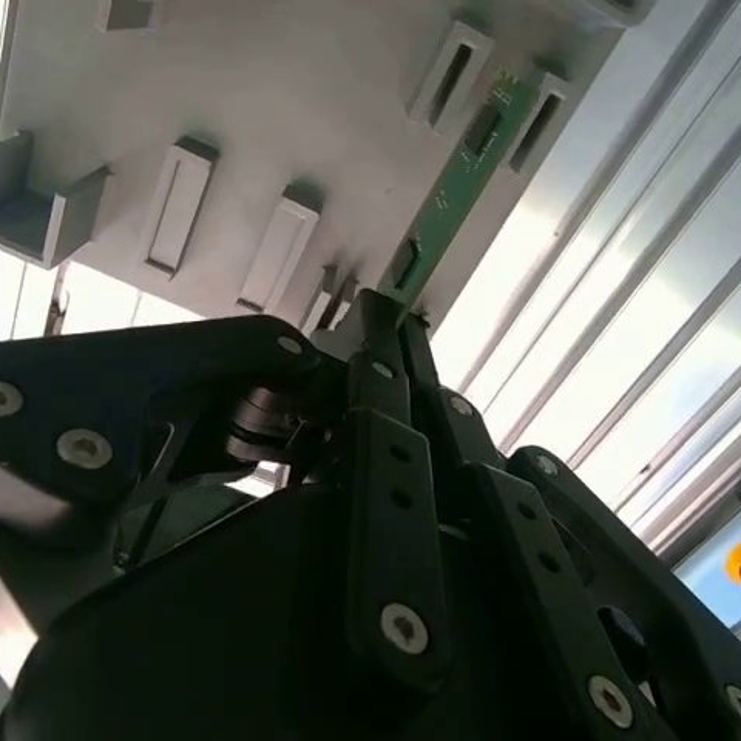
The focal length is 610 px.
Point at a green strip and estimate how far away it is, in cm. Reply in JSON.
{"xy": [490, 135], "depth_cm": 15.7}
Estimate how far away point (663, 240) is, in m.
0.266
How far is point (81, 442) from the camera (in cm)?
7.5
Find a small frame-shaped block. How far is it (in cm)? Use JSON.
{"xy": [30, 224], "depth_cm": 25.1}
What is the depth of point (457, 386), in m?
0.313
